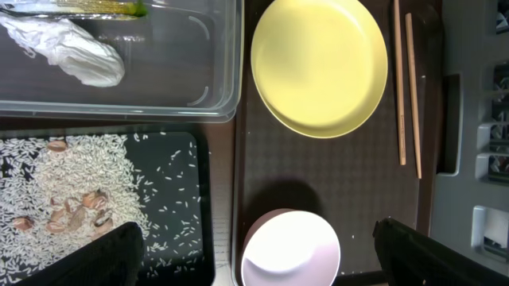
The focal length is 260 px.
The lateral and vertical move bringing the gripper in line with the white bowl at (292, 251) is two inches to the right and eight inches down.
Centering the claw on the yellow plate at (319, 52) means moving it three inches to the right and one inch up.
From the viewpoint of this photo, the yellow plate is thirteen inches away.
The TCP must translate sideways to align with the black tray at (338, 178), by four inches to the right.
